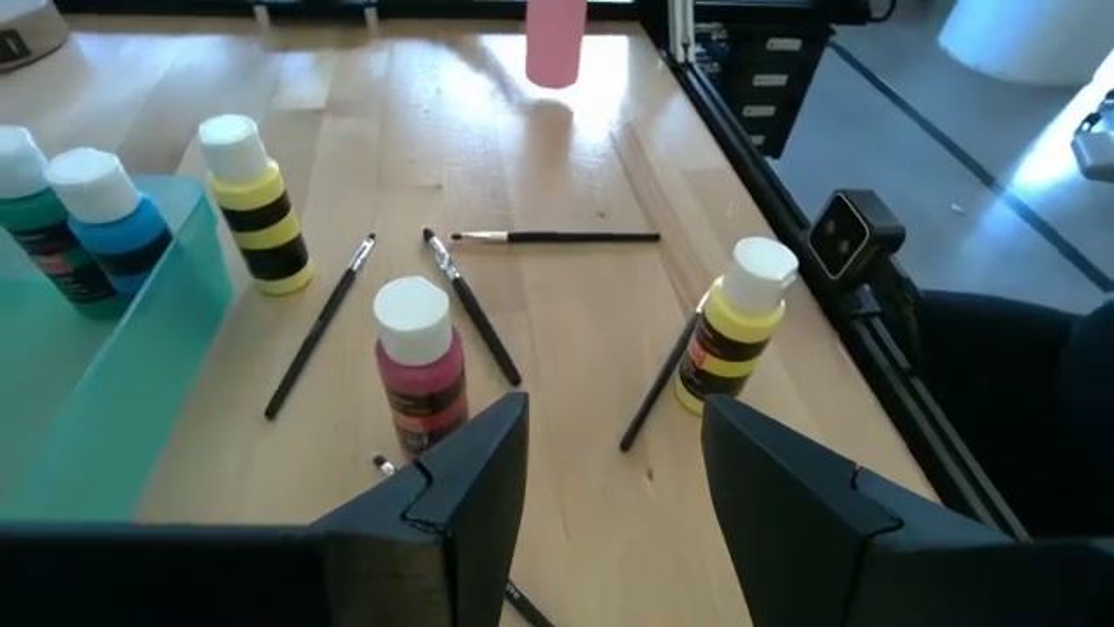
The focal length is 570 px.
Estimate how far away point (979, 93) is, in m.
2.621
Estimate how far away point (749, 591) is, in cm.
8.5
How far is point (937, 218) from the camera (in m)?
1.904
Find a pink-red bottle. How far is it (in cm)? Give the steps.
Pixel: (418, 356)
Opposite edges: (380, 375), (462, 352)
Apparent size = √((462 - 380)² + (375 - 352)²) = 85 px
Physical size ≈ 3.2 cm
Distance from the camera = focal length · physical size / apparent size = 570 · 3.2 / 85 = 21.5 cm
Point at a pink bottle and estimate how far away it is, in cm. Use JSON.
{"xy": [556, 42], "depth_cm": 48.8}
